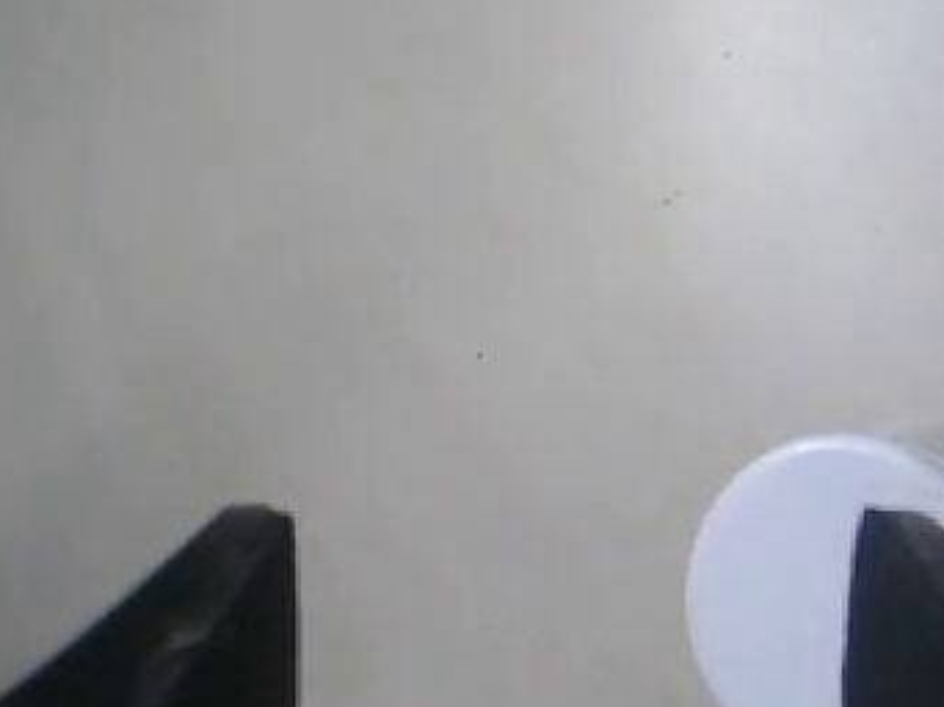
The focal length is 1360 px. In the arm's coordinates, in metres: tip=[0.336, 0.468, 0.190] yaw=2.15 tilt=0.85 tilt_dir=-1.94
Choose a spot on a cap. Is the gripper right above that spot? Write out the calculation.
Cap: pixel (788, 600)
Going straight down, the gripper lands at: (780, 621)
Gap right in the image ≈ 0.002 m
Gap up in the image ≈ 0.003 m
Image right, in the arm's axes = (cos(yaw), sin(yaw)) = (cos(2.15), sin(2.15)) = (-0.547, 0.837)
Image up, in the arm's axes = (-sin(yaw), cos(yaw)) = (-0.837, -0.547)
Move = gap right × image right + gap up × image up = 0.002 × (-0.547, 0.837) + 0.003 × (-0.837, -0.547) = (-0.004, 0.000) m
Goal = tip + move = (0.336, 0.468) + (-0.004, 0.000) = (0.332, 0.468) m
Distance to move = √((-0.004)² + 0.000²) = 0.004 m
Lined up (within 0.02 m)? 0.004 < 0.02, so yes
